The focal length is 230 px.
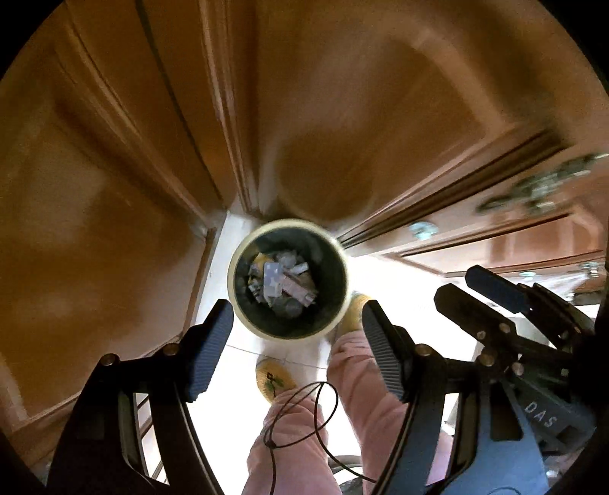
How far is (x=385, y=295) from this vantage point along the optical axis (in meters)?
0.633

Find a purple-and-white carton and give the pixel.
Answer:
(274, 284)

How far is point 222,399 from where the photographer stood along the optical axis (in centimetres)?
54.3
